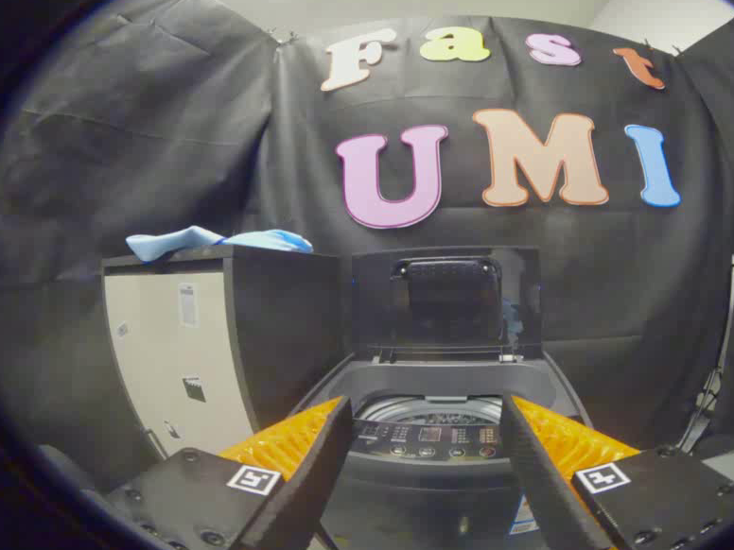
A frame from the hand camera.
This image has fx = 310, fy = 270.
Question: Find a cabinet and give the pixel.
Answer: <177, 353>

Question: Find the distance between the washing machine near <428, 457> and the camera. Report lengths in inches. Round it.
Answer: 11 inches

